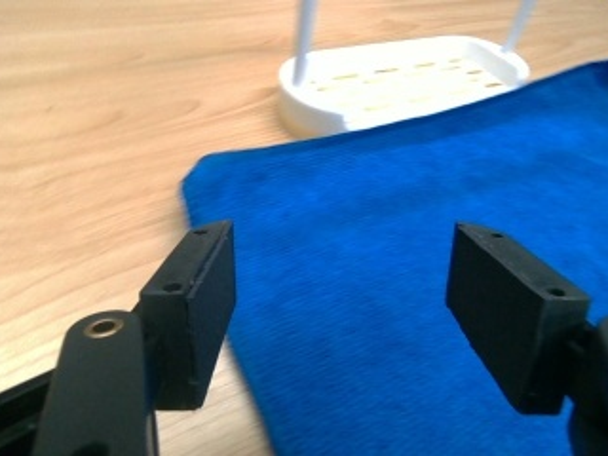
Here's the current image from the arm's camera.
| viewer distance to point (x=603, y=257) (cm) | 19.7 |
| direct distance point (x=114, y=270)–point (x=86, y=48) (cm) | 18.3 |
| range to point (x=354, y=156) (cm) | 21.4 |
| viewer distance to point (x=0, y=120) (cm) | 20.9 |
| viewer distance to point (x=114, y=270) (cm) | 16.0 |
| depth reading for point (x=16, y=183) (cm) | 18.3 |
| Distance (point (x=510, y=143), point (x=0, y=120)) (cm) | 28.2 |
